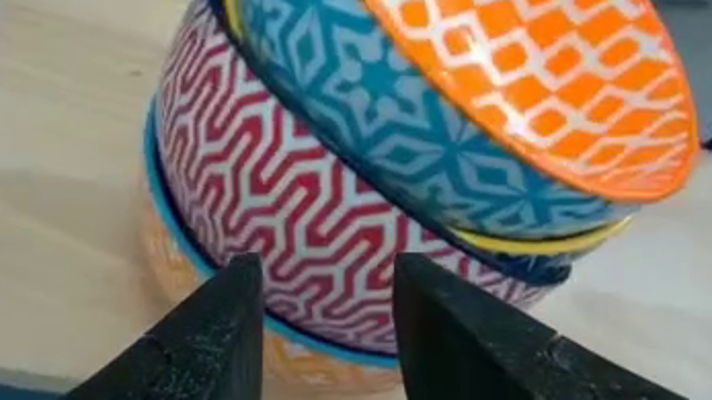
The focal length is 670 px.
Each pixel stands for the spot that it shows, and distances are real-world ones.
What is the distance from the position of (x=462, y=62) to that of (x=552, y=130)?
0.03 m

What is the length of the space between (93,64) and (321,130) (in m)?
0.17

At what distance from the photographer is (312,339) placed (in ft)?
0.50

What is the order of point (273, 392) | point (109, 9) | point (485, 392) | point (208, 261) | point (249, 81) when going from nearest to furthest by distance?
1. point (485, 392)
2. point (249, 81)
3. point (208, 261)
4. point (273, 392)
5. point (109, 9)

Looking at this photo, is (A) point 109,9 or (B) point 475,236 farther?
(A) point 109,9

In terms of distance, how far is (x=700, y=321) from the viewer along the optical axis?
31.0cm

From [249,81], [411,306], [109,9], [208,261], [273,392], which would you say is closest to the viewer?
[411,306]

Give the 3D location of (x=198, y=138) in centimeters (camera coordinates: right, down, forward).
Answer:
(-3.4, -1.3, 14.0)

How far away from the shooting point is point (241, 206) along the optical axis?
5.37 inches

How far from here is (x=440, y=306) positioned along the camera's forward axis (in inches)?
3.44

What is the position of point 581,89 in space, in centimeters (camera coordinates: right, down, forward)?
(5.8, -2.9, 18.2)

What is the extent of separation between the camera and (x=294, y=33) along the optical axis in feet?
0.39

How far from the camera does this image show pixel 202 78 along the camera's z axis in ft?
0.45

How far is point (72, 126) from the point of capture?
233 millimetres

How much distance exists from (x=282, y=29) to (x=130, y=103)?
6.02 inches

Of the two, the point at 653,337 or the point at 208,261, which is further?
the point at 653,337

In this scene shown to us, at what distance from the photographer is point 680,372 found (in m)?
0.29

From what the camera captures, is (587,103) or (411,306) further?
(587,103)

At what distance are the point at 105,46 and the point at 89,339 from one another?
0.435 feet

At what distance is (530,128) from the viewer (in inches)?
7.23

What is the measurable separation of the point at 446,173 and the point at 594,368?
0.05 metres

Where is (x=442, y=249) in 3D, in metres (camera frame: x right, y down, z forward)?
(0.016, 0.009, 0.129)

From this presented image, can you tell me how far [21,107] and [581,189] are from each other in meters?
0.20
